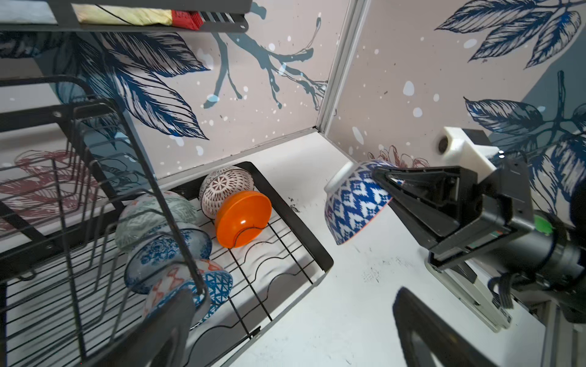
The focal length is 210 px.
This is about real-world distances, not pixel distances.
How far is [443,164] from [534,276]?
122 mm

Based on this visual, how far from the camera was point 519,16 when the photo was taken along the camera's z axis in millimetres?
360

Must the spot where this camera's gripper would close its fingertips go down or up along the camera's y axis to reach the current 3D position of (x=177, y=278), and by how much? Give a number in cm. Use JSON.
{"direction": "down", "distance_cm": 6.1}

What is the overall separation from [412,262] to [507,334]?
0.623 ft

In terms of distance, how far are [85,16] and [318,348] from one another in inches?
18.94

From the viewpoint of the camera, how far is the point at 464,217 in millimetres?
162

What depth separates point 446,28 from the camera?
17.30 inches

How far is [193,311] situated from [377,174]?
0.183 m

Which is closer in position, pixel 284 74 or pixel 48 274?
pixel 48 274

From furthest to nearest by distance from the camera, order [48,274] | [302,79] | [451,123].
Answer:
1. [302,79]
2. [451,123]
3. [48,274]

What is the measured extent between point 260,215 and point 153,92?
12.28 inches

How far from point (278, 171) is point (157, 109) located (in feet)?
1.010

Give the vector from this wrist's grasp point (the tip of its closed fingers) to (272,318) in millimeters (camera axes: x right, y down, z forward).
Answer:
(-30, 157, 234)

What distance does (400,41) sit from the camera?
0.514m

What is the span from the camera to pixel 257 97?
1.861 feet

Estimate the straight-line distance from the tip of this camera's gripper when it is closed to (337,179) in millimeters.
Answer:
165

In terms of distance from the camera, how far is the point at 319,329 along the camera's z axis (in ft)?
1.134

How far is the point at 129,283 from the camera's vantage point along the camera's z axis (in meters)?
0.279

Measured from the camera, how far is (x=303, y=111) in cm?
70.8

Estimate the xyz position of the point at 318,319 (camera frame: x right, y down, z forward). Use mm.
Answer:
(46, 226, 356)

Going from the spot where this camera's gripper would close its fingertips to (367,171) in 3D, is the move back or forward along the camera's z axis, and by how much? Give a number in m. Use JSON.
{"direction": "forward", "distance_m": 0.126}

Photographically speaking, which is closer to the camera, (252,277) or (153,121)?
(252,277)

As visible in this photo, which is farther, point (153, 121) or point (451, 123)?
point (451, 123)

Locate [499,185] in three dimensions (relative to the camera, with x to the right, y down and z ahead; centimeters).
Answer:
(15.4, 0.4, 15.3)

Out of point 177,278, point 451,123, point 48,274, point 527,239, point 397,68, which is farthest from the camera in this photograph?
point 397,68

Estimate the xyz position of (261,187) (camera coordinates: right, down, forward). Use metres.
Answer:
(-0.069, 0.018, 0.473)

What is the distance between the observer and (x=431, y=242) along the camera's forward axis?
18.6 cm
